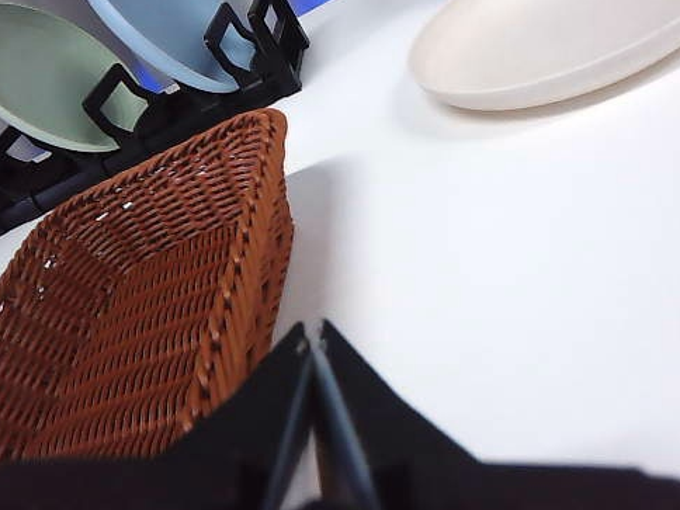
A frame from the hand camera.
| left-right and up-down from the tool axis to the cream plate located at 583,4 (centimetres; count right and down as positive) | [+18.2, -5.0] |
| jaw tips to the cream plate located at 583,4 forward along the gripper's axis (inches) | 13.1 |
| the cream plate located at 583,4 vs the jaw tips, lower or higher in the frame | higher |
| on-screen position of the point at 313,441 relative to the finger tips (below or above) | below |
